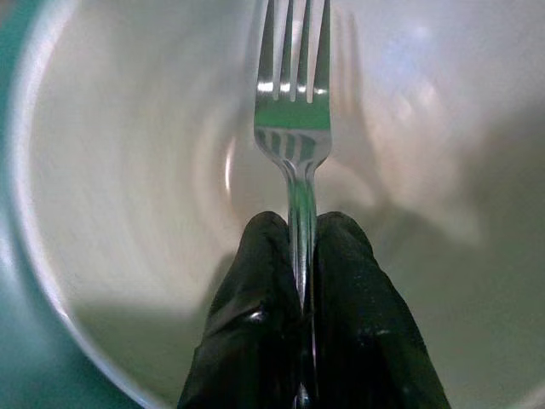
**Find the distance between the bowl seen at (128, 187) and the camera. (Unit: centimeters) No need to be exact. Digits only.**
11

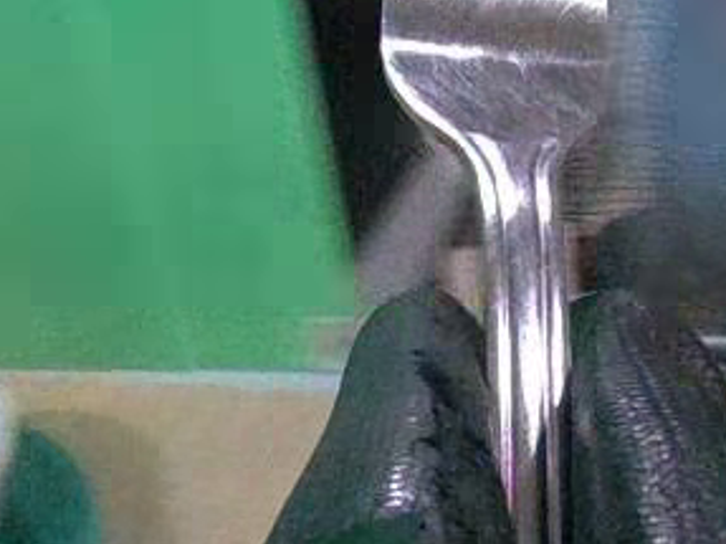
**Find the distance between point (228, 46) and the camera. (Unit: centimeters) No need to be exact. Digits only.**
37

